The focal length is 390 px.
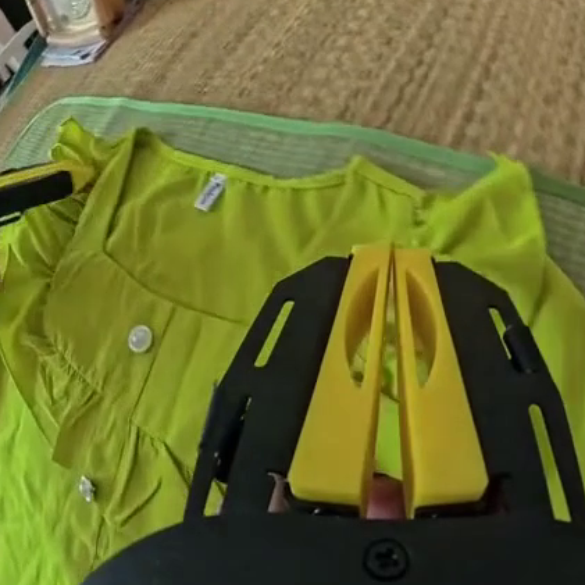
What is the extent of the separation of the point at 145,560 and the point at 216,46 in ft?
1.712

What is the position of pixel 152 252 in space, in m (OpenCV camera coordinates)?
(-0.126, -0.034, 0.341)

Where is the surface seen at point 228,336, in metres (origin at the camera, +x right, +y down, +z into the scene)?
(-0.045, 0.031, 0.273)

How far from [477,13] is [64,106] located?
0.660 metres

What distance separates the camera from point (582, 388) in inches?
6.57

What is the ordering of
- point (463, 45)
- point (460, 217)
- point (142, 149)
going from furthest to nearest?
point (142, 149) → point (463, 45) → point (460, 217)

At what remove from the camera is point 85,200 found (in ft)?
1.336

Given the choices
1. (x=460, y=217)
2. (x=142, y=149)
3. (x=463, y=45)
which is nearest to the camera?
(x=460, y=217)

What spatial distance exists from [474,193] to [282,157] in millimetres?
170

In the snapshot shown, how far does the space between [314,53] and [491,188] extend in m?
0.259

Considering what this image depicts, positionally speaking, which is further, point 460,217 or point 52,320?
point 52,320

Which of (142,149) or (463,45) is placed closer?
(463,45)

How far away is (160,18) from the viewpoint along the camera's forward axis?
1.818 feet

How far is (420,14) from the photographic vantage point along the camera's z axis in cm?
30.8

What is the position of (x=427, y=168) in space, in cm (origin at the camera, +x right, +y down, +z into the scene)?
(9.3, -8.7, 25.2)

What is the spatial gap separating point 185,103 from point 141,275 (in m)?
0.210

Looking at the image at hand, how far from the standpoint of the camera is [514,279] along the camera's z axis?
0.609 feet

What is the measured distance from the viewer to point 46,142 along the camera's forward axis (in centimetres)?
56.2

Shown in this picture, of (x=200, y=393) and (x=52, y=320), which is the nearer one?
(x=200, y=393)

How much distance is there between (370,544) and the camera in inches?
1.93

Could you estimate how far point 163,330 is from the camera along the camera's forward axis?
306 millimetres

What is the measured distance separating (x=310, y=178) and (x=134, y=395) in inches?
8.57

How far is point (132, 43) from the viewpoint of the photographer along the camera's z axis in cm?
56.2
